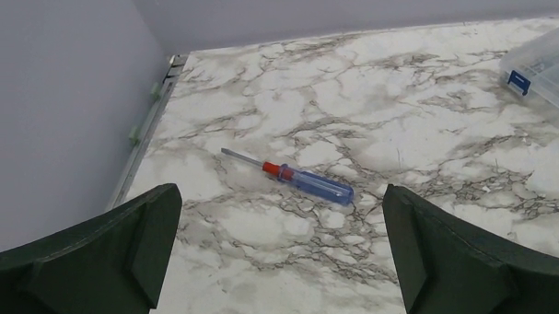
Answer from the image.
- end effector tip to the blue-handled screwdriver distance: 28.3 cm
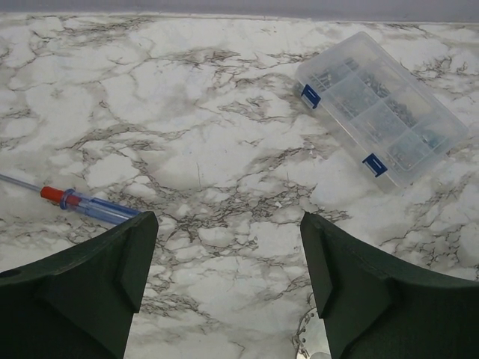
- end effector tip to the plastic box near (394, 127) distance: 30.5 cm
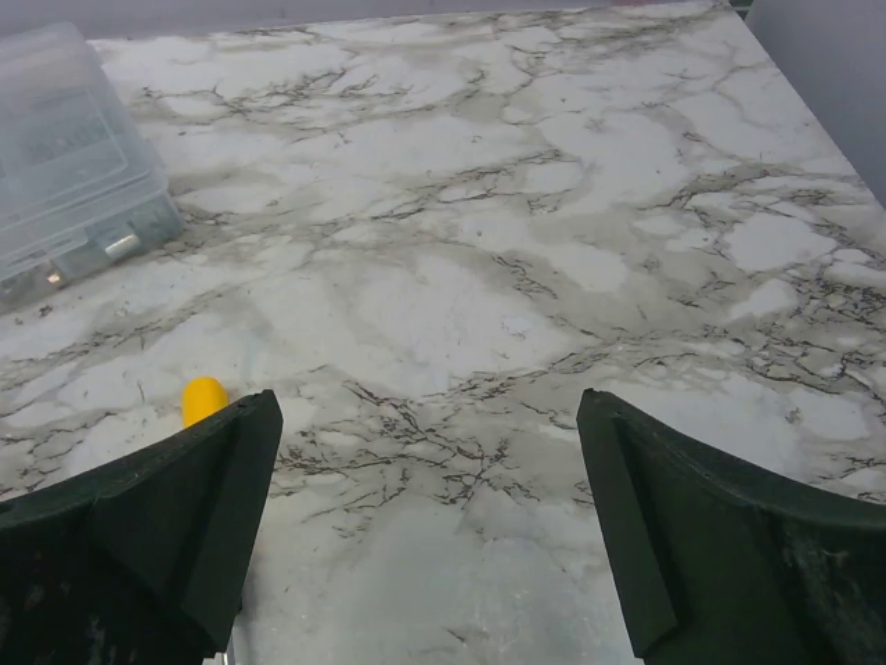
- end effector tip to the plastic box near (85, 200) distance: 23.2 cm
